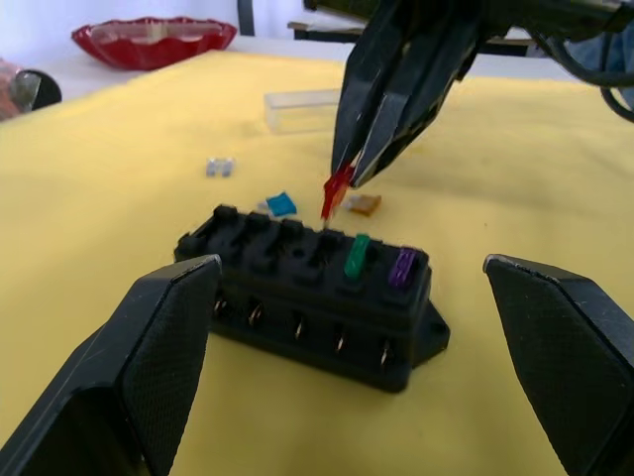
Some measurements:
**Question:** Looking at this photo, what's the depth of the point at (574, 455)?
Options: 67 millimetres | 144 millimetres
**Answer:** 67 millimetres

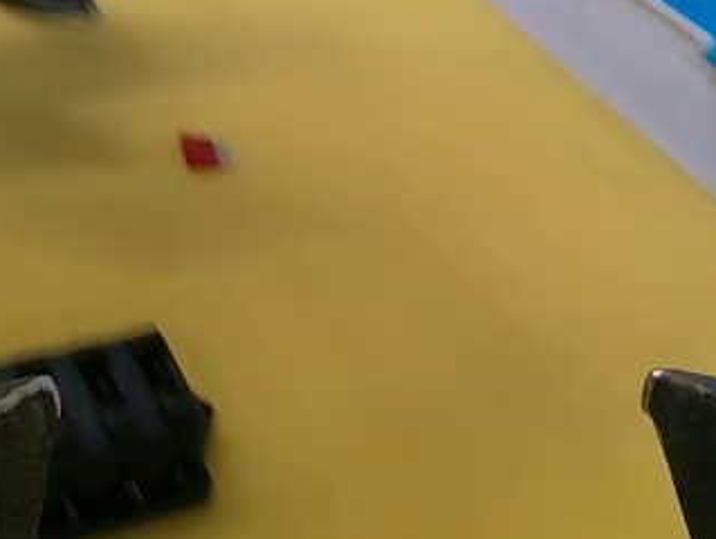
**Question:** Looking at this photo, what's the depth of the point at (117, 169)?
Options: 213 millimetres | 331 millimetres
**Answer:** 331 millimetres

